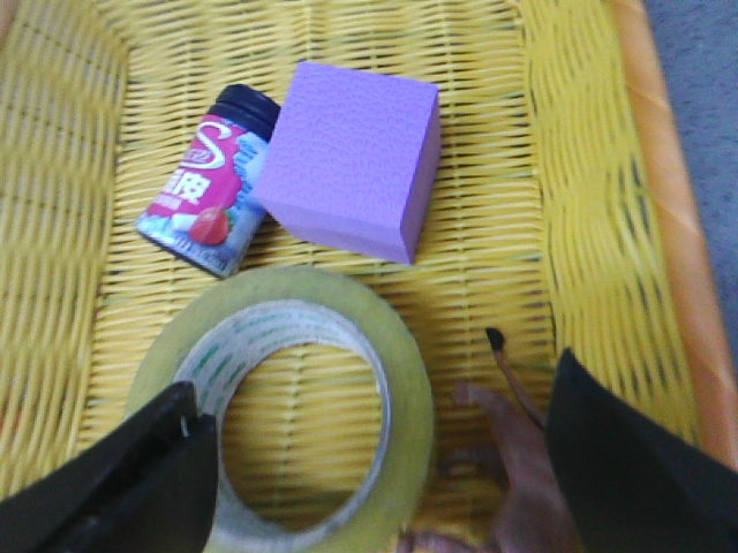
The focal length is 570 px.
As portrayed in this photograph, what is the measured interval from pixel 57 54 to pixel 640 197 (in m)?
0.28

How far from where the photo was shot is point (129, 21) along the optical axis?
31.1 cm

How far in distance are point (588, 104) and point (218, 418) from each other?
0.20 metres

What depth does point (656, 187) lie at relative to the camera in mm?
192

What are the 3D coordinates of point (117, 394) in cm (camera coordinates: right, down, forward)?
(-11.5, 6.1, 26.6)

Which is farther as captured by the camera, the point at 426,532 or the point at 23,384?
the point at 23,384

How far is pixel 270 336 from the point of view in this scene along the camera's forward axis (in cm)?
24.3

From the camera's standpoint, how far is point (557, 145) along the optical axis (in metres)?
0.25

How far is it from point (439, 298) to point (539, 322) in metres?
0.04

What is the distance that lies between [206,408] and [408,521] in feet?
0.32

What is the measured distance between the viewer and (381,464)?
0.19 m

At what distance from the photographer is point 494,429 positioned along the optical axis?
8.12 inches

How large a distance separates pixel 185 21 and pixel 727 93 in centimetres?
28.4

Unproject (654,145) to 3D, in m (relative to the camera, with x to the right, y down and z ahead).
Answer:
(0.099, -0.040, 0.197)

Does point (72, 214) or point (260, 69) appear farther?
point (260, 69)

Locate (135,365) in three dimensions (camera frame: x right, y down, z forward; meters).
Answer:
(-0.108, 0.048, 0.269)

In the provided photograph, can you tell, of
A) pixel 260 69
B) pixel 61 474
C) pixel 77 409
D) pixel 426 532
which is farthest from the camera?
pixel 260 69

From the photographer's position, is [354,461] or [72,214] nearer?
[354,461]

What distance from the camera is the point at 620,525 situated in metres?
0.09

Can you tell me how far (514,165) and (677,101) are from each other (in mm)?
91

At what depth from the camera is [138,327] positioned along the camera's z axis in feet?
0.91

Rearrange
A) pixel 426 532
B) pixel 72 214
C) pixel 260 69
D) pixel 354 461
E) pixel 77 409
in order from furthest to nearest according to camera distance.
pixel 260 69, pixel 72 214, pixel 77 409, pixel 354 461, pixel 426 532

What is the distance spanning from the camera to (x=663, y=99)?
203 mm
